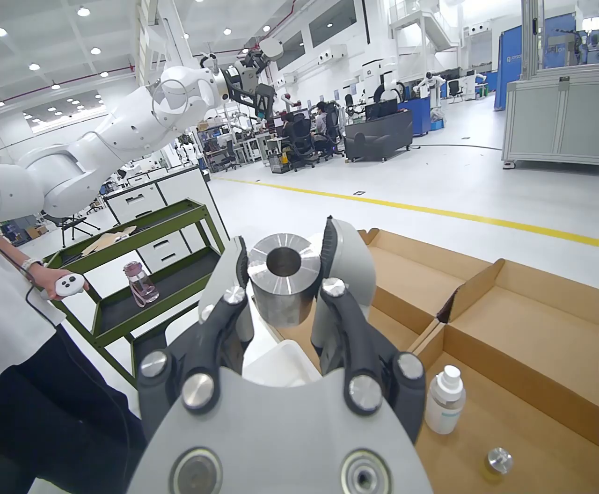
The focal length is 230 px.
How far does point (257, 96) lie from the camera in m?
0.48

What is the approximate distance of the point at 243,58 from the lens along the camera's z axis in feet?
1.60

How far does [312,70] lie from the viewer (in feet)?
19.80

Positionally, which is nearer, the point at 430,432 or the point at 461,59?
the point at 430,432

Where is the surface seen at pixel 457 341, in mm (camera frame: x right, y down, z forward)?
(266, 159, 334)

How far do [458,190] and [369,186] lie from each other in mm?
912

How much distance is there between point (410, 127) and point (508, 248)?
9.325 ft

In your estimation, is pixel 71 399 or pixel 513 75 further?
pixel 513 75

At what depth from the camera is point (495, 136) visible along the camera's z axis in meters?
2.86

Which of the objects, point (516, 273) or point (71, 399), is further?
point (71, 399)

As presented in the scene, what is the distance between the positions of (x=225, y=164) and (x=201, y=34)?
3000 mm

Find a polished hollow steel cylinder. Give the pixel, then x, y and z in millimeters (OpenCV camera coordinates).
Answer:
(281, 294), at (-4, 25, 105)

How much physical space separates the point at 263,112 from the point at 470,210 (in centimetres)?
186.5

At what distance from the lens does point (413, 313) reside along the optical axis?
39.4 centimetres

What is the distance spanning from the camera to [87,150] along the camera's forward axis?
1.350ft

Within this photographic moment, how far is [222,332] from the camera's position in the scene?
7.7 centimetres

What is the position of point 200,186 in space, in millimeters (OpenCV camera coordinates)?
(-741, -444, 1855)

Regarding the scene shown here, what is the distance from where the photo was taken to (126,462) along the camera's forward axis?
0.60m
